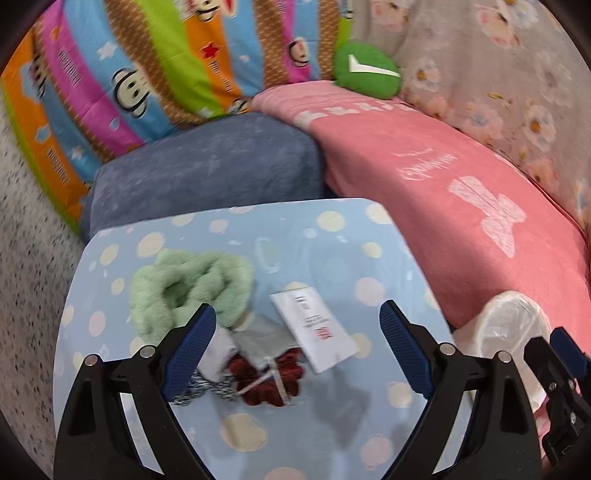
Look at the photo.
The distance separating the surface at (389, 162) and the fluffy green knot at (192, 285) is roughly 0.472 m.
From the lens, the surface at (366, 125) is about 0.614 m away.
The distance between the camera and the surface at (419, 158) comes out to 0.499 m.
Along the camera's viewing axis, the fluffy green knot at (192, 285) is 0.237 m out.
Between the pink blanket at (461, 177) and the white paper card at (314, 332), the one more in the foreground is the white paper card.
